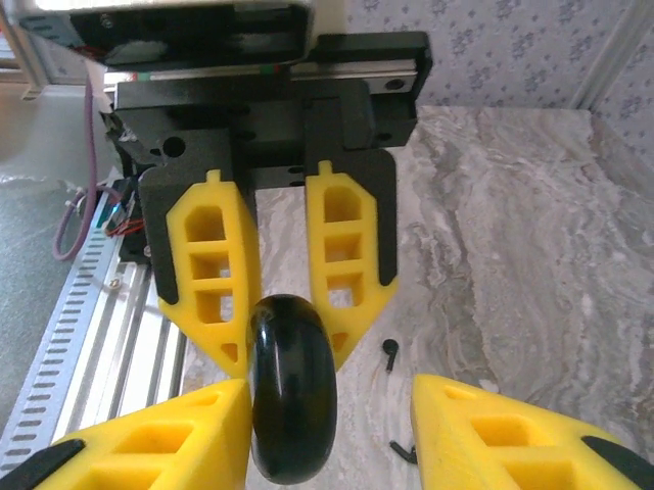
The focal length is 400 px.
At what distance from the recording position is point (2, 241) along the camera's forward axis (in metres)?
0.455

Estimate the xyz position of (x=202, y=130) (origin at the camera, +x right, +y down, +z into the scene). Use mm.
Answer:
(-37, -34, 116)

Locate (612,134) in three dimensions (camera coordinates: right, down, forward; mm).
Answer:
(523, -205, 726)

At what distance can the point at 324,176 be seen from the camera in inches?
4.65

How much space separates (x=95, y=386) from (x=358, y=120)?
36.5cm

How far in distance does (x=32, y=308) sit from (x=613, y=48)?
991 millimetres

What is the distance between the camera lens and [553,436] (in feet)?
0.206

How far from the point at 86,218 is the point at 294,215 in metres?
0.235

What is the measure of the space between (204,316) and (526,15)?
0.800 metres

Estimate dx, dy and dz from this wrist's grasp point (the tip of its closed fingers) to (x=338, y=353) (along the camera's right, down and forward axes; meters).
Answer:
(0.002, -0.003, 0.028)

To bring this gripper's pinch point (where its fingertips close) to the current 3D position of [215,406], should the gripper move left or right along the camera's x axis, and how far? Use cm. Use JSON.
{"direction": "left", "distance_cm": 2.3}

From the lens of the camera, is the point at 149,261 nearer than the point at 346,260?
No

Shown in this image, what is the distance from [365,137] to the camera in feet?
0.390

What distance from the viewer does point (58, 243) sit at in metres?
0.457

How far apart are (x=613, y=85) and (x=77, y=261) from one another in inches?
37.31

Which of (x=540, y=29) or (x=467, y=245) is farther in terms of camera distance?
(x=540, y=29)

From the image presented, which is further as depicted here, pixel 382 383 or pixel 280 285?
pixel 280 285

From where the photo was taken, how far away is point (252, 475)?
323 mm

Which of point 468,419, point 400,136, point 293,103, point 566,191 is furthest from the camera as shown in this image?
point 566,191

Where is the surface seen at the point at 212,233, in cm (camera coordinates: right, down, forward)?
(-3.6, -0.4, 12.2)

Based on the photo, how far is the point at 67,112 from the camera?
2.045 ft

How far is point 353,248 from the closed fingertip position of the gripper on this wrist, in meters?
0.047

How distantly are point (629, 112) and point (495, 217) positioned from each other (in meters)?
0.425

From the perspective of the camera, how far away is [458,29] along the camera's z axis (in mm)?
689

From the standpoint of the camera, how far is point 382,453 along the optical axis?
341 mm

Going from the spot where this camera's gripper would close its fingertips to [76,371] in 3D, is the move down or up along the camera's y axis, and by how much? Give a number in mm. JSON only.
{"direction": "down", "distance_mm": 81}

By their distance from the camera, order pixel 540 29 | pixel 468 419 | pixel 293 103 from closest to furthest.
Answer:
pixel 468 419 < pixel 293 103 < pixel 540 29
